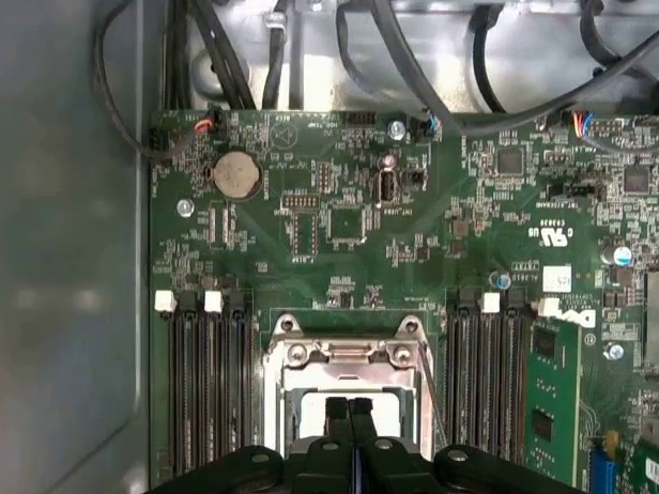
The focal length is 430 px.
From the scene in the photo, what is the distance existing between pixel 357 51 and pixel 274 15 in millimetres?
43

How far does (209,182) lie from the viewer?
0.185 metres

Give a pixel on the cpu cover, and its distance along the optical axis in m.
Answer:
(345,359), 0.185 m

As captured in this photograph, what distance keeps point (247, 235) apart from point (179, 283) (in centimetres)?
3.8

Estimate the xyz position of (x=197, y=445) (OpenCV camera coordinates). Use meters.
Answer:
(-0.060, 0.089, 0.189)

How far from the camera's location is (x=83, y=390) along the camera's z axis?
143 mm

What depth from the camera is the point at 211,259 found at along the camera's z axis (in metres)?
0.191

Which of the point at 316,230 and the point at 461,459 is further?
the point at 316,230

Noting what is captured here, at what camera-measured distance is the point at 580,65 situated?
20.6 centimetres

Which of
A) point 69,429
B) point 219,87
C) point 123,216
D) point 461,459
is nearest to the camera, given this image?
point 461,459

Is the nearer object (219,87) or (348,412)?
(348,412)

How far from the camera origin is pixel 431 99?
0.155 m

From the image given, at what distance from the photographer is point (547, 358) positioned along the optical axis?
172 mm

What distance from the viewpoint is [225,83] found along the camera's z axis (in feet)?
0.652

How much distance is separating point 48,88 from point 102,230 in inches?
2.03

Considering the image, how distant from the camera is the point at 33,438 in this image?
0.388 ft

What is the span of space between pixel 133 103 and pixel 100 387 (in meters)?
0.115

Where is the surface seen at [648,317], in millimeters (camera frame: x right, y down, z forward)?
(144, 32, 190)
